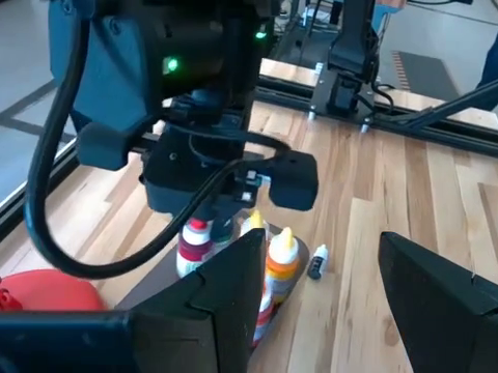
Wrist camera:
Q: Shift needed to aim at the orange-capped food coloring bottle near (281,268), excluding any forward motion, in centimeters?
A: 2.8 centimetres to the left, 13.4 centimetres down
Q: What distance along the pointing axis separates the jaws from the orange-capped food coloring bottle near (281,268), in centimeters?
A: 19.2 centimetres
